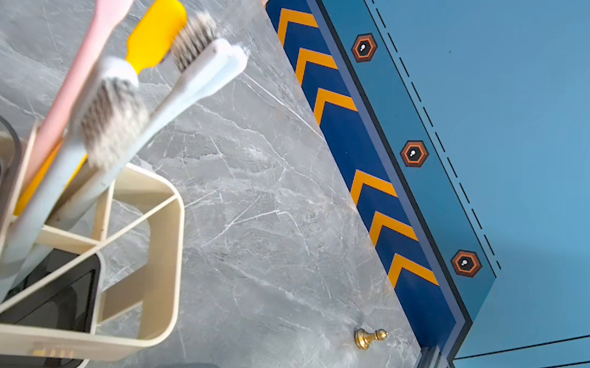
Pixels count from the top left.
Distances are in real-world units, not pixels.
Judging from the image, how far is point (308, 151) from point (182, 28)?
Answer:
Approximately 449 mm.
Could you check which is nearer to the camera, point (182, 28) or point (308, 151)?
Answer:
Point (182, 28).
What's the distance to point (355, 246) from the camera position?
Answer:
Approximately 570 mm.
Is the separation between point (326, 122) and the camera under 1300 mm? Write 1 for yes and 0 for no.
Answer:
1
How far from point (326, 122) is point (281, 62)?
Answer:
Approximately 149 mm.
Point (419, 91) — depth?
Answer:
Approximately 634 mm.
